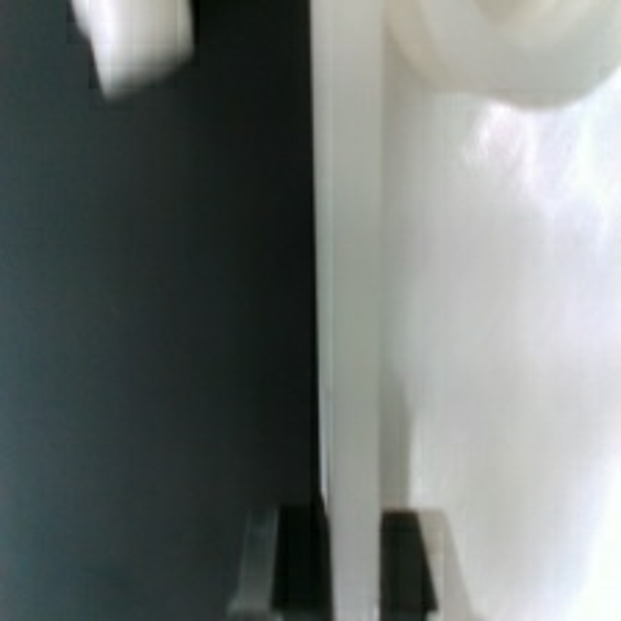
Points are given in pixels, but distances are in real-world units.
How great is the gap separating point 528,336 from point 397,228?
0.135 ft

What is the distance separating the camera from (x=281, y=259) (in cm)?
12.0

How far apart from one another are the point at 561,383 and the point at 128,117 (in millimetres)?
125

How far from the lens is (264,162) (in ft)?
0.380

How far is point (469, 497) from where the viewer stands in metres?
0.130

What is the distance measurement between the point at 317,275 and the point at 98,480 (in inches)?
2.92

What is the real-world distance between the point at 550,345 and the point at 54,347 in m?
0.140

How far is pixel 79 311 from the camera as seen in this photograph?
0.400ft

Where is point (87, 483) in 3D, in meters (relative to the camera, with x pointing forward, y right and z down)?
(0.130, -0.067, 0.030)

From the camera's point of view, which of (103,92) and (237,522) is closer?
(103,92)

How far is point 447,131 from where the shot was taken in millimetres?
115

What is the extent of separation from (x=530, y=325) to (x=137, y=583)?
12.5cm

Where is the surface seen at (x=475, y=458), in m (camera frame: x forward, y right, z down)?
(0.128, 0.047, 0.025)

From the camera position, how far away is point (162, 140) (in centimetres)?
11.4

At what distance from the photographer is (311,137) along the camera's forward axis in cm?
11.3

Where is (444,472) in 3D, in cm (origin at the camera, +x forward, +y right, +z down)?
(12.8, 3.8, 2.8)

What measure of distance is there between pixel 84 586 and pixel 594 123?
0.538ft

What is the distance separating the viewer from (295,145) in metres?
0.114

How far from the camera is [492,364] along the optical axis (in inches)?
4.90
